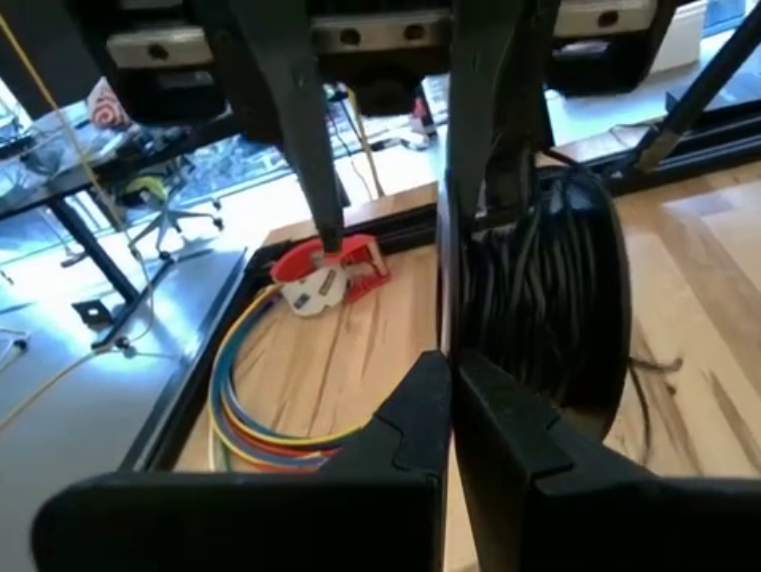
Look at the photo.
1. Can u tell how long the red tape dispenser at (320, 279) is
12.2 cm.
